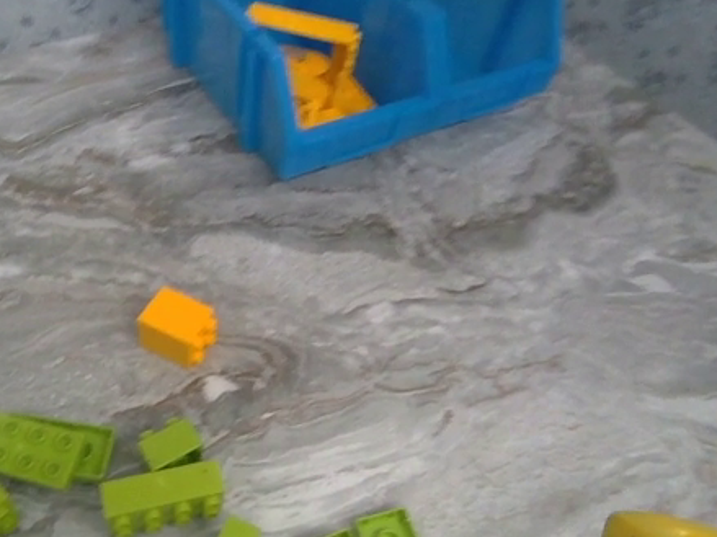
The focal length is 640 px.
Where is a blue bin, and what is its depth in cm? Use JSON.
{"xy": [463, 35], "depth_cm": 66.6}
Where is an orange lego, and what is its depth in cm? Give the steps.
Pixel: (175, 322)
Edges: (144, 310), (211, 343)
Size in pixels = sqrt((211 - 144)^2 + (343 - 310)^2) = 75 px
Real size: about 4.8 cm
Depth = focal length * real size / size in pixels = 640 * 4.8 / 75 = 41.0 cm
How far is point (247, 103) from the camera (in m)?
0.507
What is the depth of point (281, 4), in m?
0.650
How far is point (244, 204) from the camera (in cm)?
51.6
